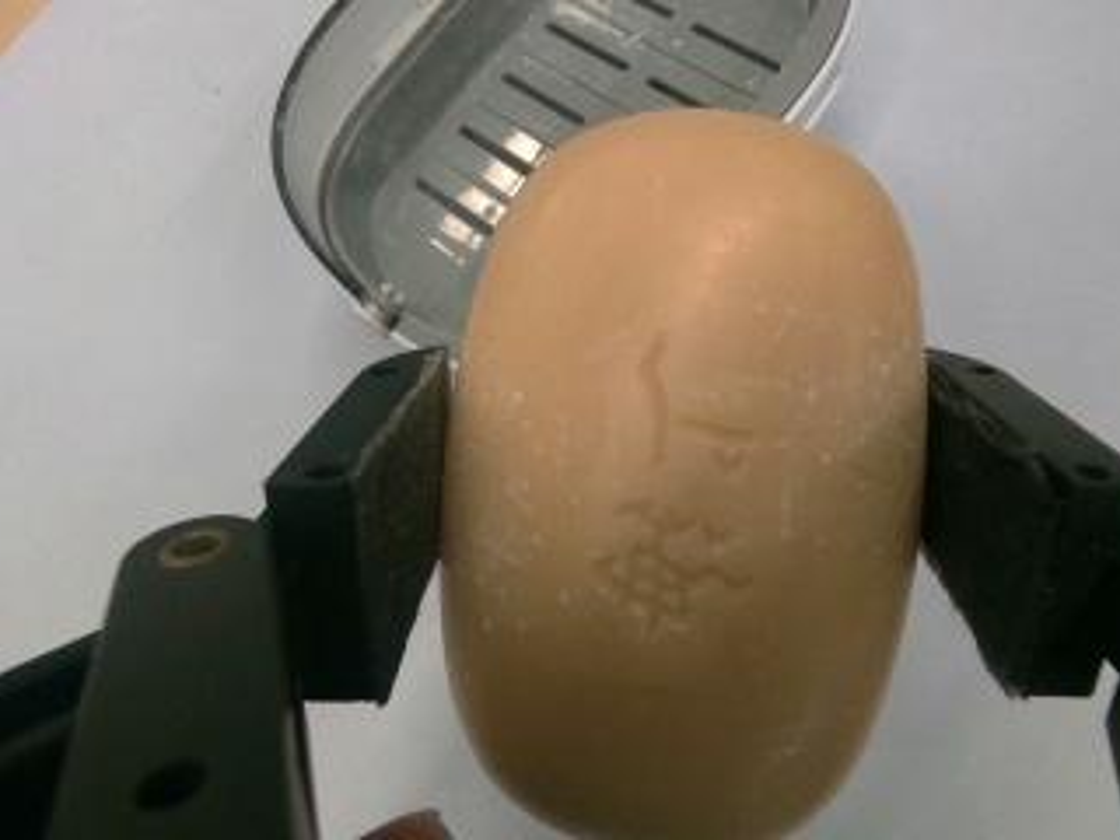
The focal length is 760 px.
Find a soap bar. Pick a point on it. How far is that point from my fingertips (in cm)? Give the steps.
Where the fingertips would meet: at (660, 387), depth ~ 10.8 cm
Soap bar: at (684, 446), depth ~ 8.1 cm
Forward = object depth - fingertip depth = 8.1 - 10.8 = -2.7 cm
Right of the fingertips ~ 0.1 cm
Down from the fingertips ~ 0.7 cm
Distance = sqrt(forward**2 + right**2 + down**2) = sqrt((-2.7)**2 + 0.1**2 + 0.7**2) = 2.8 cm
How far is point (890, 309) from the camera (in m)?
0.092
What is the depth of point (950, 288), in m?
0.200
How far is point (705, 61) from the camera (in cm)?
17.3
